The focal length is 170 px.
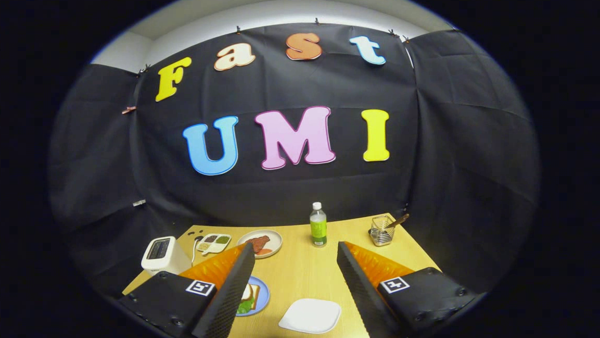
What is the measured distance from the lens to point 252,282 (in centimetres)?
39.8

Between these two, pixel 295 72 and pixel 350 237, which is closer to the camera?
pixel 350 237

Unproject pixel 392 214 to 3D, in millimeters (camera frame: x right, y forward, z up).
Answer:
(554, 882, -305)

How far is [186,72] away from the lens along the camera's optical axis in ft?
2.381

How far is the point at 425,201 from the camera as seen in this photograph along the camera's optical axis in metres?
0.774

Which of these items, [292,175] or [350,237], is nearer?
[350,237]

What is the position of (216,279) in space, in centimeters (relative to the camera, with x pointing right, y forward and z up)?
(-5.3, 7.6, -7.9)

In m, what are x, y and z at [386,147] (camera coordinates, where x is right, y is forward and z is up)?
(0.454, 0.814, 0.138)

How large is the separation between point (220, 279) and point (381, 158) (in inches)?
35.39

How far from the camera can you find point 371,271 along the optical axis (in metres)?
0.086

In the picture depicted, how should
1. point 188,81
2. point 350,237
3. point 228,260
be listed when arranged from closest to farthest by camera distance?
point 228,260
point 350,237
point 188,81

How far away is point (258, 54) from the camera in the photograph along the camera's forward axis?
726 millimetres

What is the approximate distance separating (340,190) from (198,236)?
800 mm

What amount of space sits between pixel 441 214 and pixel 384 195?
378 mm

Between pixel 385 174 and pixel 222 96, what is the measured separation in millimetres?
992

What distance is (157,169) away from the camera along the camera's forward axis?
32.36 inches

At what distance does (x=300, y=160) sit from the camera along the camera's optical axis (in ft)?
2.674

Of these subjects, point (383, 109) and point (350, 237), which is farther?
point (383, 109)

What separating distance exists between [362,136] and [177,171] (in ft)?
3.452

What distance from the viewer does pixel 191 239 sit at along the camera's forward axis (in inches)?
26.48

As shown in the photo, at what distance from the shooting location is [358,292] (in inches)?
2.96

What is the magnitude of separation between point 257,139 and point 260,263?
62.5cm

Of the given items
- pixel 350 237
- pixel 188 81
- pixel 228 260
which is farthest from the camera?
pixel 188 81
